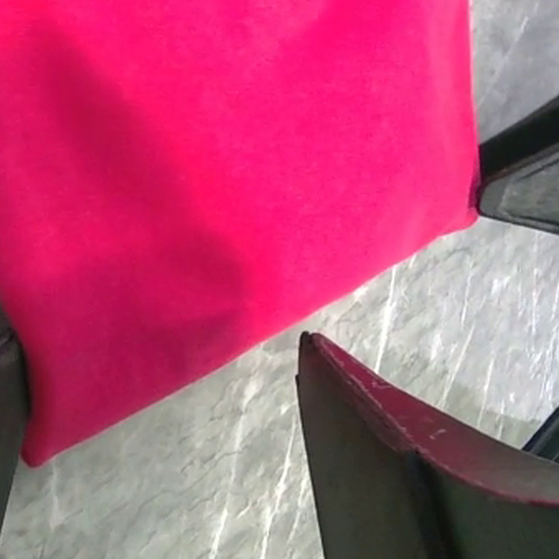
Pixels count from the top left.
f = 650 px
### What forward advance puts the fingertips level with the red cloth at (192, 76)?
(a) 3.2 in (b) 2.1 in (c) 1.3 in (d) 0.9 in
b

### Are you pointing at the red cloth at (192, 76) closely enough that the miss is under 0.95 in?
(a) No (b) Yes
a

